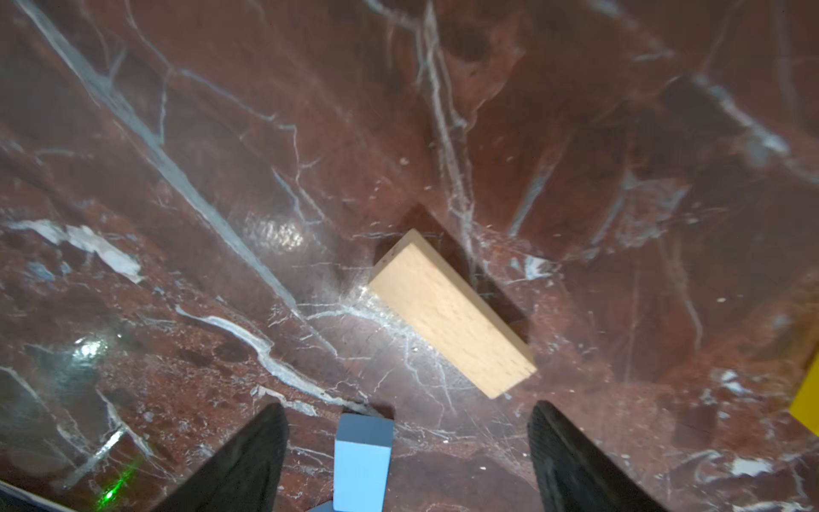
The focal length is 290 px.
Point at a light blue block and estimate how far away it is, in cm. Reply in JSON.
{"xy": [363, 461], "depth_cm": 14.9}
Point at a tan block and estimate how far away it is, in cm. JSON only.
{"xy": [452, 312], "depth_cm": 11.2}
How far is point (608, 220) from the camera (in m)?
0.107
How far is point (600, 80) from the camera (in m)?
0.090
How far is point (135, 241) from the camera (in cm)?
12.3
